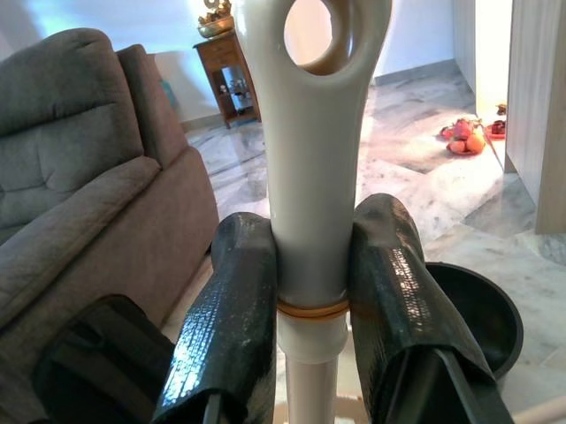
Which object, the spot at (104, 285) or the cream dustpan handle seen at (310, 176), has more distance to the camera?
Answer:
spot at (104, 285)
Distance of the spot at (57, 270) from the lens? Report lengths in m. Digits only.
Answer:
0.825
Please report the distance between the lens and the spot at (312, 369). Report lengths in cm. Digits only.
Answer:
10.9
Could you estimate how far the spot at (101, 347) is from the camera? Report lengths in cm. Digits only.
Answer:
81.7
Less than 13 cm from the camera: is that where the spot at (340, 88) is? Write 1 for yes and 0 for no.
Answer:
1
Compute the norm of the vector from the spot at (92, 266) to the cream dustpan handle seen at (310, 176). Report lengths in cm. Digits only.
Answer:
94.8
